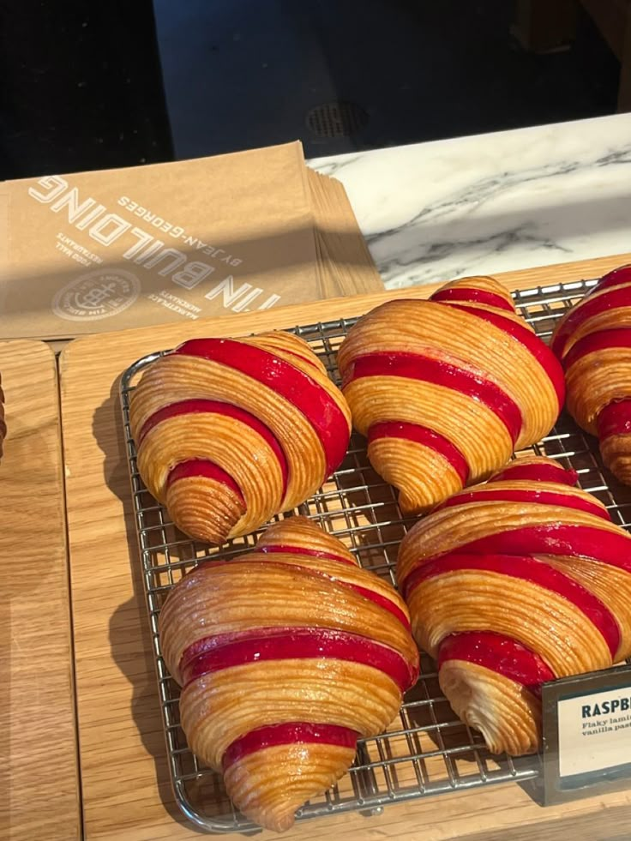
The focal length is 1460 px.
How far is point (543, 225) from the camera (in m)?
0.943
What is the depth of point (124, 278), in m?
0.939
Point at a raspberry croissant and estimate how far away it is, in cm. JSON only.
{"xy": [285, 666], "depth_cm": 65.4}
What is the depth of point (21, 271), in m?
0.932
